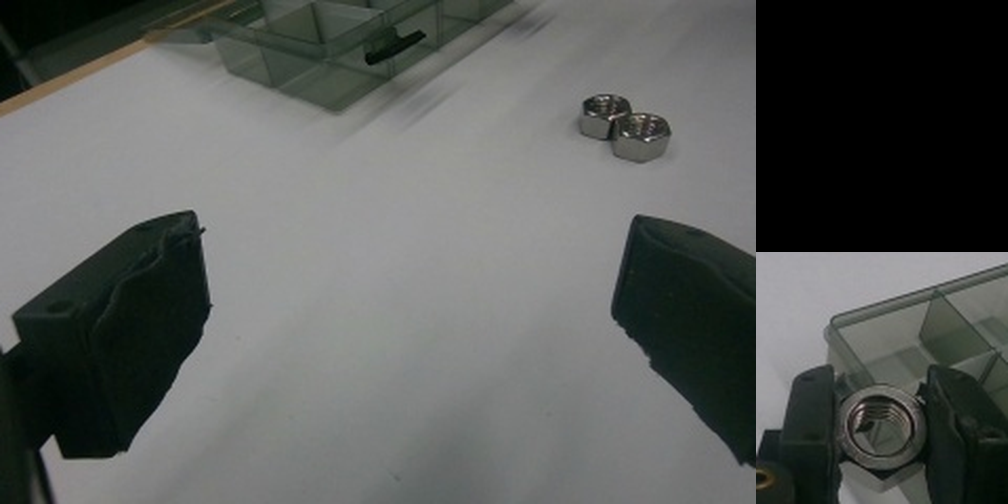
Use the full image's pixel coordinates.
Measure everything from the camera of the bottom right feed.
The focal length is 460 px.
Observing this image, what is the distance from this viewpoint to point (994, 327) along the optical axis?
0.292m

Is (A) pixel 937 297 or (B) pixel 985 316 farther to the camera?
(B) pixel 985 316

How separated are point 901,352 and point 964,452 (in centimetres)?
18.9

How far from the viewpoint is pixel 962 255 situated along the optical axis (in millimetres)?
341

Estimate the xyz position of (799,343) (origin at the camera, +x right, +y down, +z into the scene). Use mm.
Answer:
(-47, -19, 258)

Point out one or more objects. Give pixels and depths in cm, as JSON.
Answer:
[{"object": "steel hex nut", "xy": [877, 424], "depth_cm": 9.8}]

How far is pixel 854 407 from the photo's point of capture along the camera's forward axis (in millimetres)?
96

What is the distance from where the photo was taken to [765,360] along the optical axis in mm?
246

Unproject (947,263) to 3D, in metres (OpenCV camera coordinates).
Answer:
(0.046, -0.081, 0.331)

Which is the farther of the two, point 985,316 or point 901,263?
point 901,263

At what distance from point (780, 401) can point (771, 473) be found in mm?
166

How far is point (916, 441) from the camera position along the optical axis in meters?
0.095

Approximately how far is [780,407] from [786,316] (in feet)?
0.218

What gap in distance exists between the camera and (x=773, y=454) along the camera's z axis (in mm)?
81

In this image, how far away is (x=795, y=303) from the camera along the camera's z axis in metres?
0.278

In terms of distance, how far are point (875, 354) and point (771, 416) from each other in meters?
0.067

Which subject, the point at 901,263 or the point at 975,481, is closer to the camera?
the point at 975,481

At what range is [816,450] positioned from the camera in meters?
0.073
